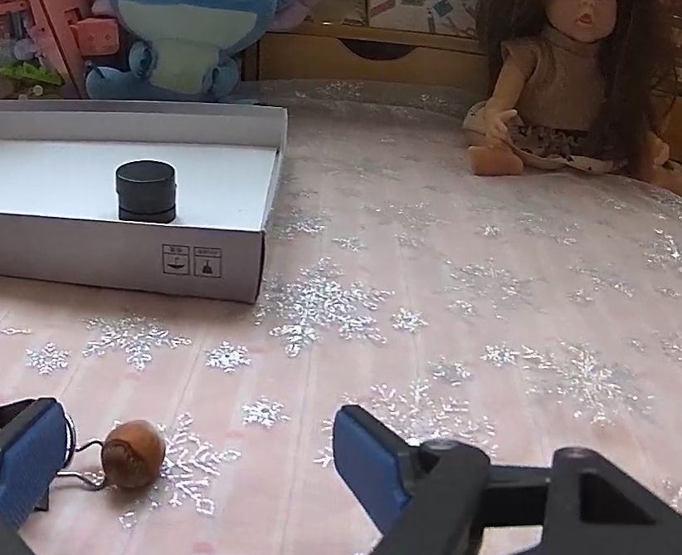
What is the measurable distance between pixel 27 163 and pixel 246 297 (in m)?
0.240

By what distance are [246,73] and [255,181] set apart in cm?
23.9

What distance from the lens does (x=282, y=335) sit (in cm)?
26.0

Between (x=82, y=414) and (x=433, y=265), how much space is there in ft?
0.647

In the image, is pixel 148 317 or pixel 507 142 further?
pixel 507 142

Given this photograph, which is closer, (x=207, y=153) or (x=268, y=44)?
(x=207, y=153)

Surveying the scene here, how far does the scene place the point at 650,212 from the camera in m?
0.438

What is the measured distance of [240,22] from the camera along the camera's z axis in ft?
1.590

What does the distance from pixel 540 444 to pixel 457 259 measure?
0.144 metres

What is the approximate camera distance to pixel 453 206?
0.406 metres

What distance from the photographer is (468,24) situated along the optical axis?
0.585 m

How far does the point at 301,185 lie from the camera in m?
0.410

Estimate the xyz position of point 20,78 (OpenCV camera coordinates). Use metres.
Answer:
(-0.288, -0.185, 0.492)

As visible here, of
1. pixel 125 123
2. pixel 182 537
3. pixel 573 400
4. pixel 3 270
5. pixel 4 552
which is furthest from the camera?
pixel 125 123

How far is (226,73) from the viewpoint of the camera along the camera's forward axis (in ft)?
1.653

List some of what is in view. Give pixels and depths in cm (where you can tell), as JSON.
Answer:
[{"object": "brown nut", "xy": [134, 453], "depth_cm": 17.7}, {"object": "black binder clip", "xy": [2, 417]}]

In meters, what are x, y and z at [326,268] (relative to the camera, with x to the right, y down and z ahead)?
(-0.007, -0.004, 0.314)

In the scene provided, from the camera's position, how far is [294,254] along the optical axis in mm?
323
